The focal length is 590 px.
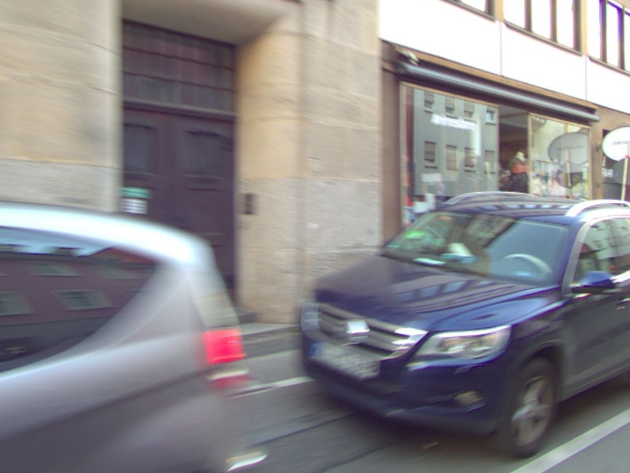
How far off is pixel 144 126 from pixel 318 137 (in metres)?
2.17

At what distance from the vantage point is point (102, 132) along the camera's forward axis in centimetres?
531

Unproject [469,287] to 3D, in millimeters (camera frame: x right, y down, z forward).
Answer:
(1034, 333, 4295)

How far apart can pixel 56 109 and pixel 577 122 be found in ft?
42.6

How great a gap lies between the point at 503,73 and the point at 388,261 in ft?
25.9

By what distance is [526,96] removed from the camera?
39.4ft

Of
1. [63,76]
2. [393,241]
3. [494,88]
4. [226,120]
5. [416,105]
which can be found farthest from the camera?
[416,105]

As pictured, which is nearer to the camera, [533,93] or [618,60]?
[533,93]

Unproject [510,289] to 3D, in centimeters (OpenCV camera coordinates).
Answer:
(132, 34, 437)

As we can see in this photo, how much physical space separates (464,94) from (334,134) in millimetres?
3840

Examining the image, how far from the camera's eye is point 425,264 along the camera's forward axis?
478cm

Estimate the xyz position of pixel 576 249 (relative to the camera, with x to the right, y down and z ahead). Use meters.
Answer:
(1.89, 0.09, 4.76)

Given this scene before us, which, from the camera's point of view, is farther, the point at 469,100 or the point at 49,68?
the point at 469,100

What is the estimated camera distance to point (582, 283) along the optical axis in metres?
4.62

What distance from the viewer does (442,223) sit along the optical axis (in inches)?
212

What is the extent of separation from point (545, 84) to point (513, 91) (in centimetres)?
174

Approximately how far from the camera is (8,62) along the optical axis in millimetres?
4649

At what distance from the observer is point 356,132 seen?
26.1 ft

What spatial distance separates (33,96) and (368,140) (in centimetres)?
458

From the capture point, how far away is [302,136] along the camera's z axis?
286 inches

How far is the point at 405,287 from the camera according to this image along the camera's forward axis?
4316mm

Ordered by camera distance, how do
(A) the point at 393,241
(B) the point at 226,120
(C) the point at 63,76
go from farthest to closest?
(B) the point at 226,120 > (A) the point at 393,241 > (C) the point at 63,76

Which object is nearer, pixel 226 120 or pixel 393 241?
pixel 393 241
